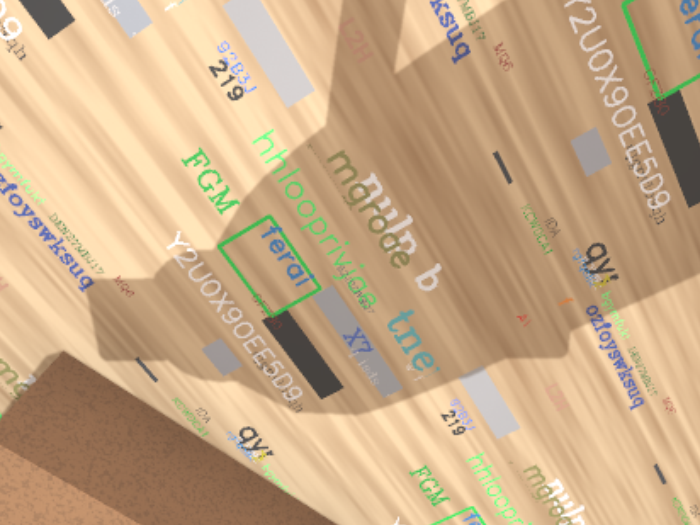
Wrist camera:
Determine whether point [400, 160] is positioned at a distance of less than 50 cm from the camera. Yes.
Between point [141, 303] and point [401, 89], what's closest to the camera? Point [401, 89].
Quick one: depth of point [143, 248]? Point [143, 248] sits about 26.1 cm away.
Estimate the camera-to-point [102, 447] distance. Its depth is about 25.1 cm.
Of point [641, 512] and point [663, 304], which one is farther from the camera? That's point [641, 512].
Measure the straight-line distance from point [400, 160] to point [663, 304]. ~12.9 cm
